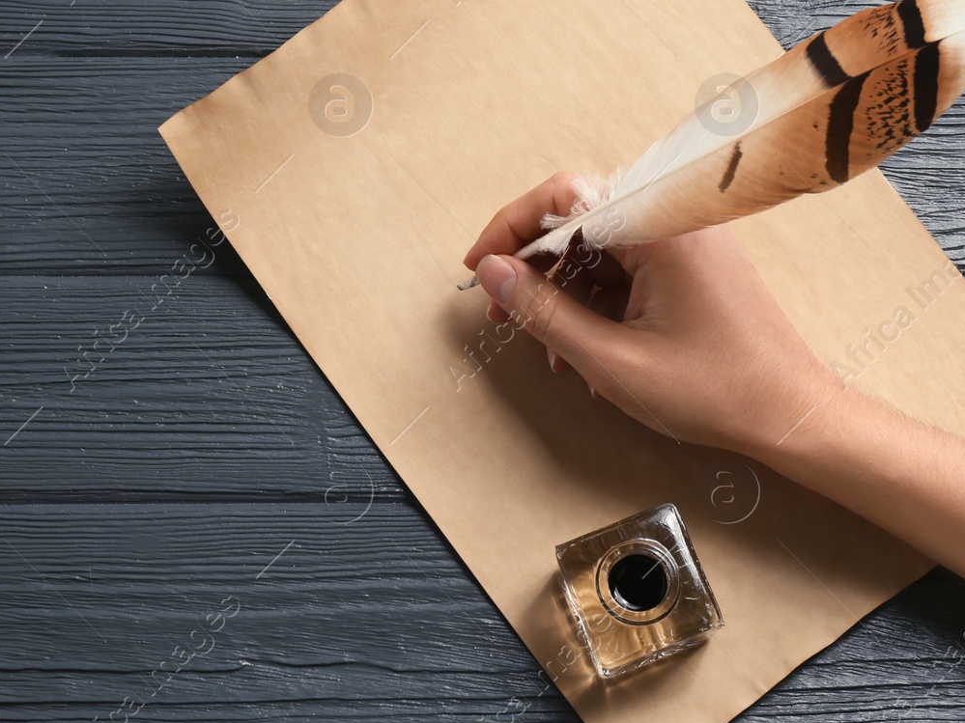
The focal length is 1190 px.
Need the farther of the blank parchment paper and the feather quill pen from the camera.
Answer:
blank parchment paper
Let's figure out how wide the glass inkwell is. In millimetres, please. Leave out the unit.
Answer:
62
